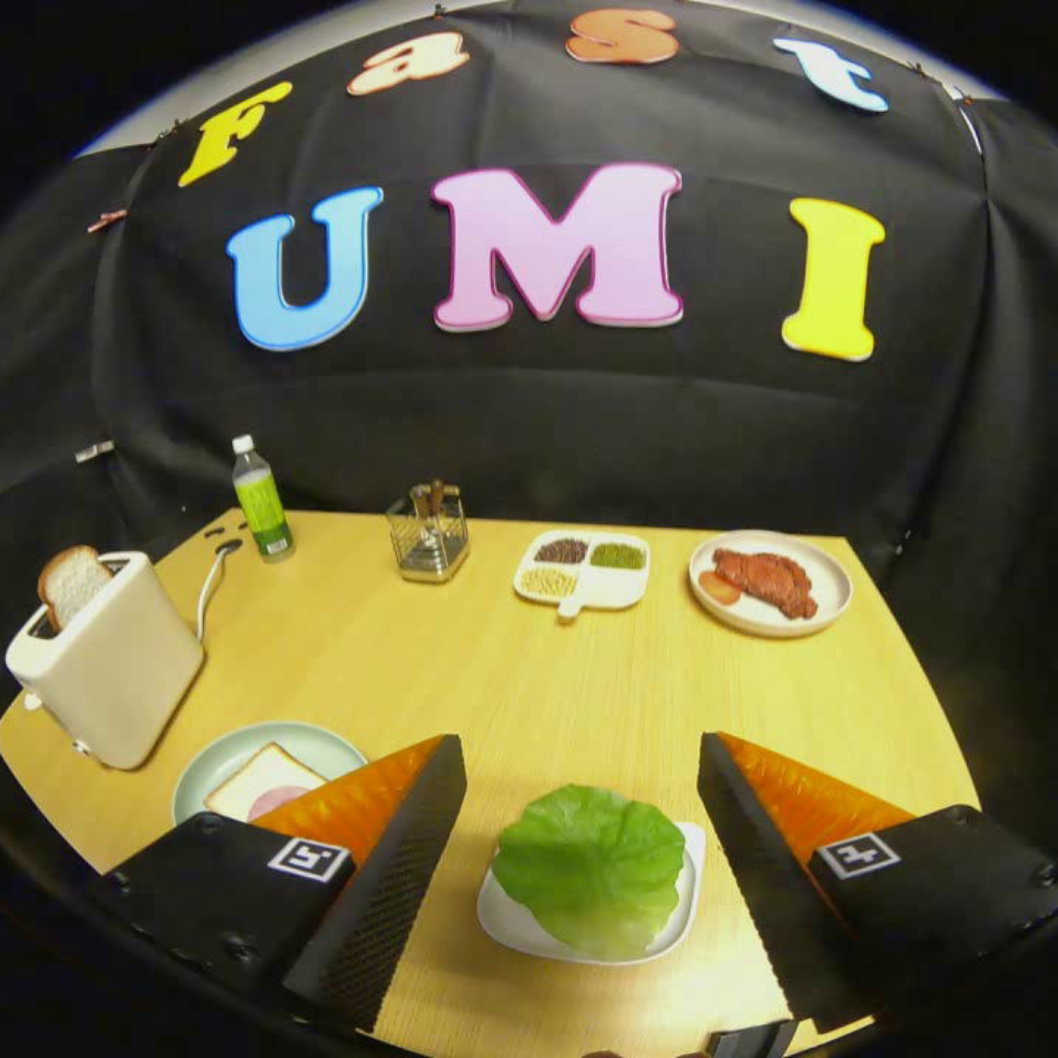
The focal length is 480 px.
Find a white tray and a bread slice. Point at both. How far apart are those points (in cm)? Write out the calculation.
White tray: at (607, 589), depth: about 55.1 cm
Bread slice: at (274, 769), depth: about 28.3 cm
Difference across the image: about 30.9 cm
Depth difference = 55.1 - 28.3 = 26.8 cm
Straight-line distance = sqrt(difference across the image^2 + depth difference^2) = sqrt(30.9^2 + 26.8^2) = 40.9 cm
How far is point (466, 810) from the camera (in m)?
0.31
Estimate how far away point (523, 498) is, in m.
0.79
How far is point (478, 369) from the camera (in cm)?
66.9
